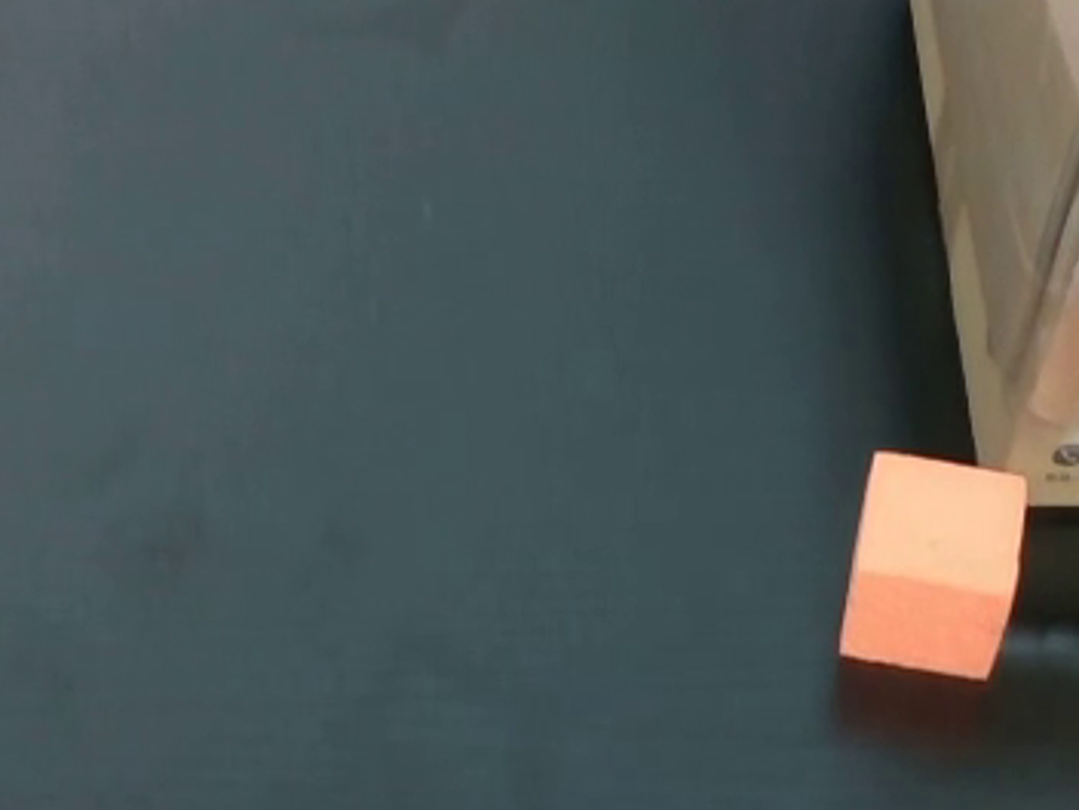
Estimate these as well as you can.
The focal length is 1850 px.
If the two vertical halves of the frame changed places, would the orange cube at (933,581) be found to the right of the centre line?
no
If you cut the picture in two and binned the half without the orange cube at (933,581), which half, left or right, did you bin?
left
